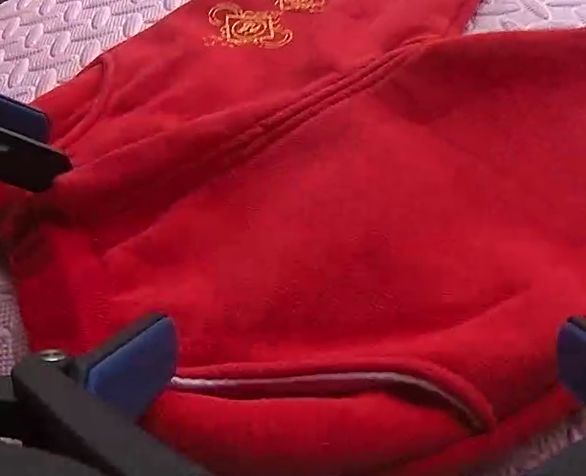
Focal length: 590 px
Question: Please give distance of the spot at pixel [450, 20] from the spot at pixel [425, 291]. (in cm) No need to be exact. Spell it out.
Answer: Eighteen centimetres.

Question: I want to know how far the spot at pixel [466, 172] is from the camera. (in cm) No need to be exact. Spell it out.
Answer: Twenty-two centimetres.

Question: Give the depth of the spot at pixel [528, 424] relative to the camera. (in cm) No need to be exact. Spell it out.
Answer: Fifteen centimetres.

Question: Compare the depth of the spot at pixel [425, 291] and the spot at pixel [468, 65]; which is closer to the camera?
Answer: The spot at pixel [425, 291].

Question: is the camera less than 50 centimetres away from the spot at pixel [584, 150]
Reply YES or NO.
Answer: YES.

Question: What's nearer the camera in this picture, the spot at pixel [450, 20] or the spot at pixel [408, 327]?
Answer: The spot at pixel [408, 327].

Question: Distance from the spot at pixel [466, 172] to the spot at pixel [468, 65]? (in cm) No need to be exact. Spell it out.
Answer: Six centimetres.

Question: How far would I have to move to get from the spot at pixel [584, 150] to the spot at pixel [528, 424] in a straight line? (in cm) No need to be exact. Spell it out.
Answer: Thirteen centimetres.

